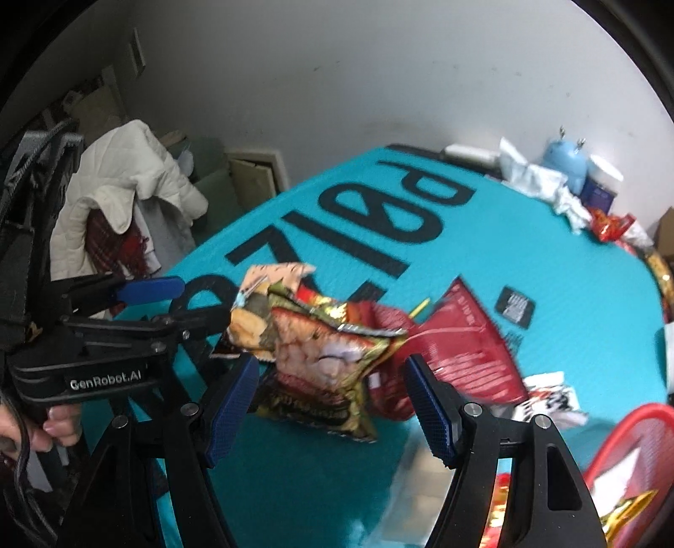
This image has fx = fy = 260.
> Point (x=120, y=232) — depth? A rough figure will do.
Point (x=120, y=232) sits about 19 inches away.
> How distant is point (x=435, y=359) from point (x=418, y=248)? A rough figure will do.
Around 6 inches.
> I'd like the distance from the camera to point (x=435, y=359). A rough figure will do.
Depth: 5 inches.
